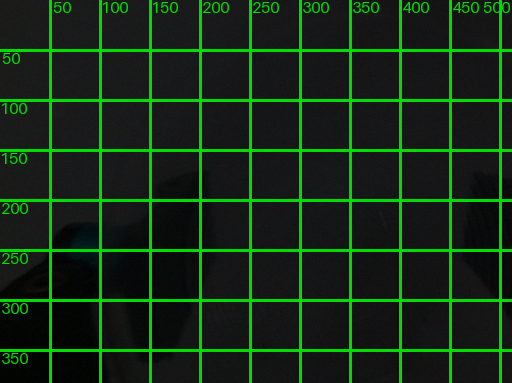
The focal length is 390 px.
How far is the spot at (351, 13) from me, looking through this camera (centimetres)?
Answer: 16
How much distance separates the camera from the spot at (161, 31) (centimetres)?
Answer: 17
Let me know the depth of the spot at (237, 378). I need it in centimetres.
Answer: 14
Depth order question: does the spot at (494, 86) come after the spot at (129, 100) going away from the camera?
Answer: no
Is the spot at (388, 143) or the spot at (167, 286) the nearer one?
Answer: spot at (167, 286)
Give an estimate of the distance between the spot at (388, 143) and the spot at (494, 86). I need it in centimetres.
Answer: 5
